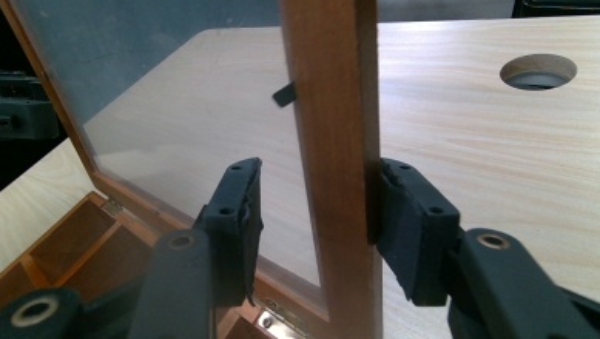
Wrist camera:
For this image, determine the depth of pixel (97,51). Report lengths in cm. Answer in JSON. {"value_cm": 17.0}
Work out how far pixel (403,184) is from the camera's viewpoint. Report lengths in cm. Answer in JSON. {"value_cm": 8.3}
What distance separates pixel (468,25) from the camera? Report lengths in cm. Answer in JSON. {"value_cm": 34.9}
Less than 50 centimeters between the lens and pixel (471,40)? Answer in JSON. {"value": true}
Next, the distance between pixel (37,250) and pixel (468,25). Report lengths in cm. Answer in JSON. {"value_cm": 43.9}
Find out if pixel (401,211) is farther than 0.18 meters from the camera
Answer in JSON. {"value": false}
